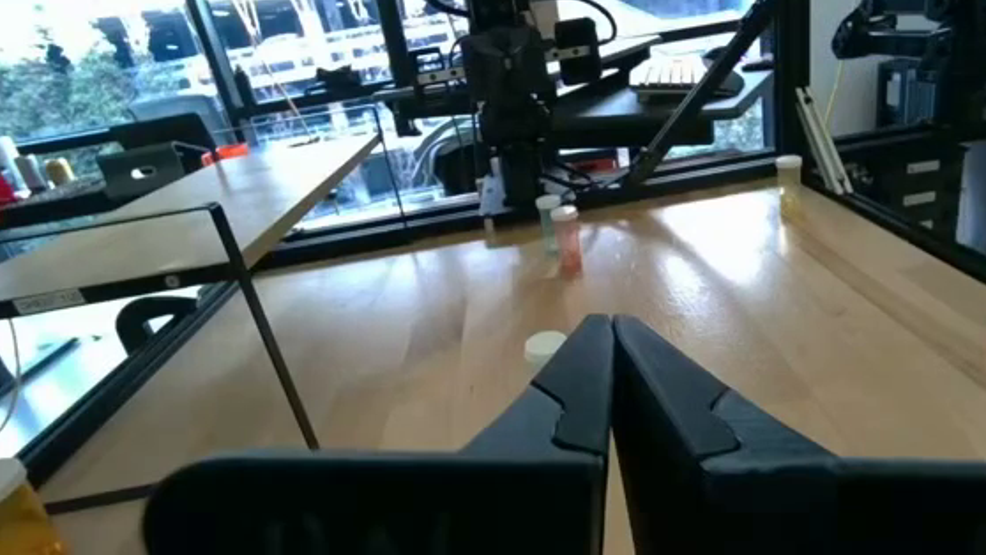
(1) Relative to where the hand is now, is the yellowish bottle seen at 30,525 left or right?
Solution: left
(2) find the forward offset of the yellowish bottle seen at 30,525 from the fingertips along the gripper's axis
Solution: about 0.142 m
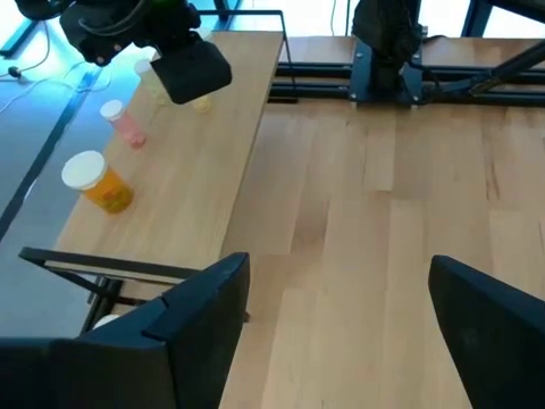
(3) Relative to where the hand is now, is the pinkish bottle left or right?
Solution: left
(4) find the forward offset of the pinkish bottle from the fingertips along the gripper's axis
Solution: about 0.347 m
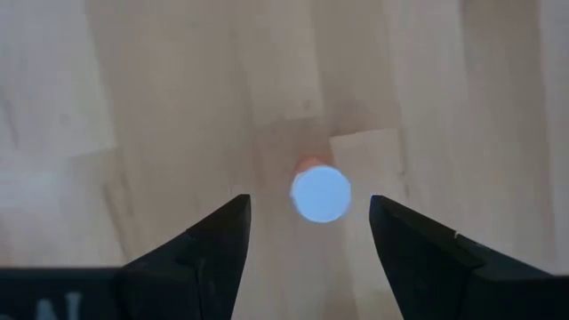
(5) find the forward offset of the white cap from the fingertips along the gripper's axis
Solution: about 0.024 m
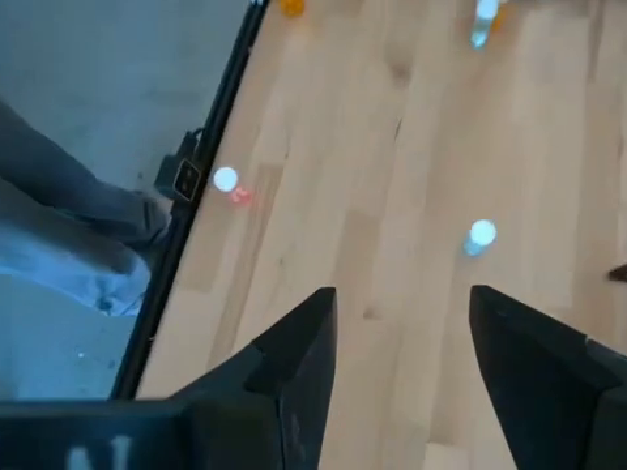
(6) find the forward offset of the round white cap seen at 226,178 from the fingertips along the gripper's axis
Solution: about 0.387 m
